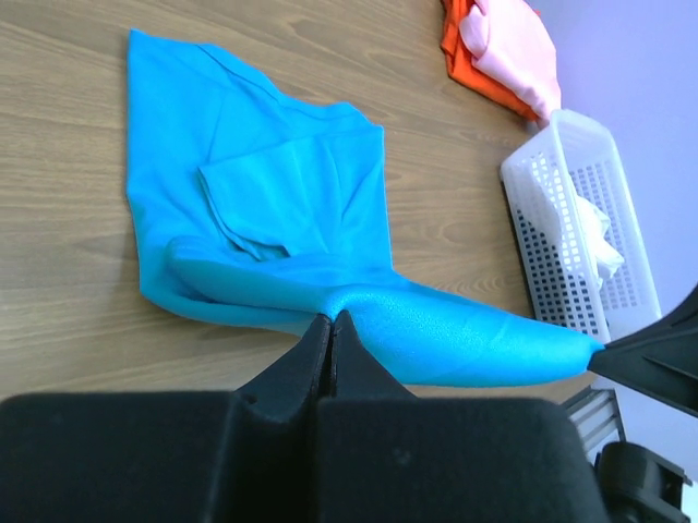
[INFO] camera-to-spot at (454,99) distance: 23.3 in
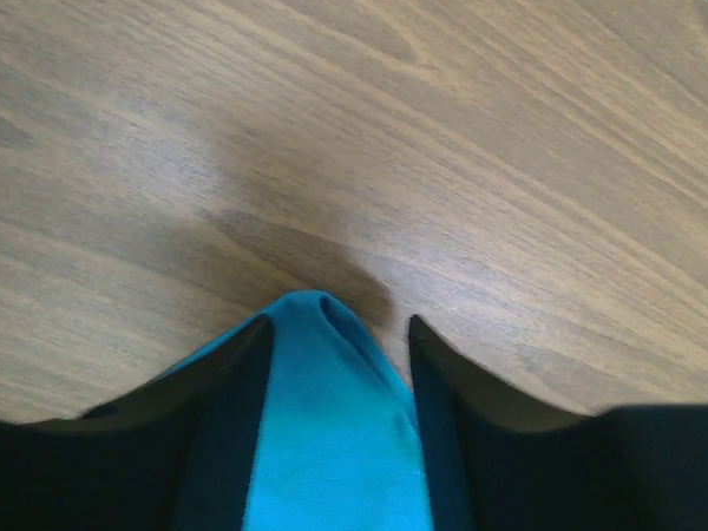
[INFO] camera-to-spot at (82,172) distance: 5.3 in
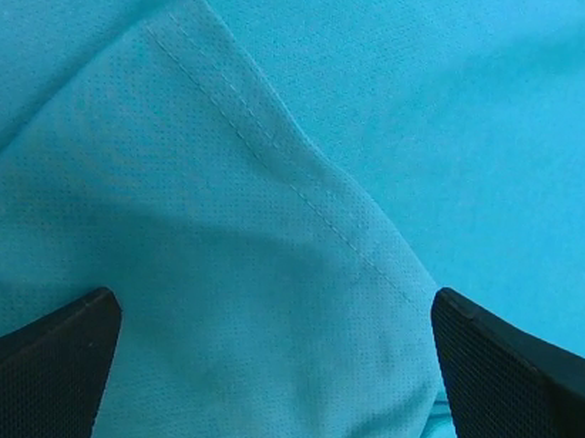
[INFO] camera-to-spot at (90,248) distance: 5.6 in
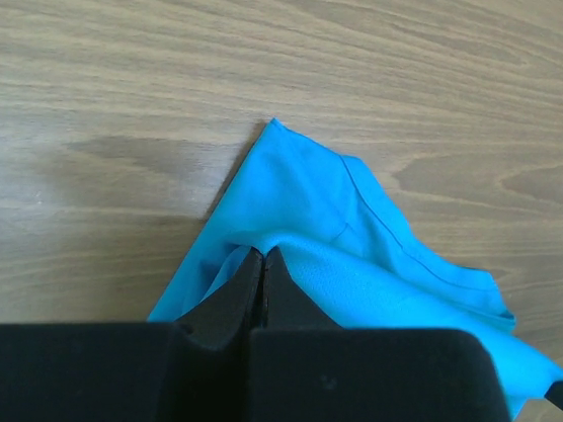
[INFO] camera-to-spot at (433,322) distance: 8.6 in
